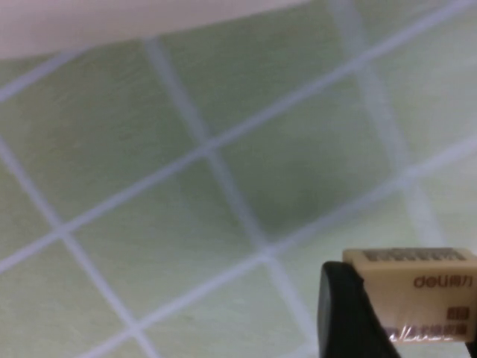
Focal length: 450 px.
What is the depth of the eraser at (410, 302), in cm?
11.0
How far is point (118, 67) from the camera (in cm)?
13.6
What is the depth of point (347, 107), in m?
0.146
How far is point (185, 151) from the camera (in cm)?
14.6
